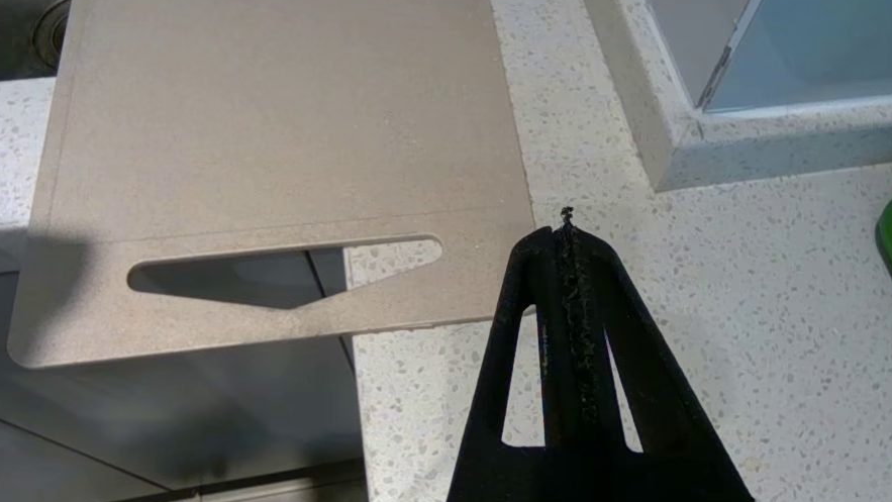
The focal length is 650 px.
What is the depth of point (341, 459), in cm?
103.2
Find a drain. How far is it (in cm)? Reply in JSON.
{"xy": [50, 26], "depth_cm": 64.5}
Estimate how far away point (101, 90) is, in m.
0.361
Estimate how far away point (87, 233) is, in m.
0.323
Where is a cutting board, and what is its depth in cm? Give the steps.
Location: (283, 120)
Edges: (46, 136), (515, 136)
Size in the image = 515 - 46 = 469 px
Actual size ≈ 25.3 cm
Depth = focal length · actual size / size in the image = 650 · 25.3 / 469 = 35.1 cm
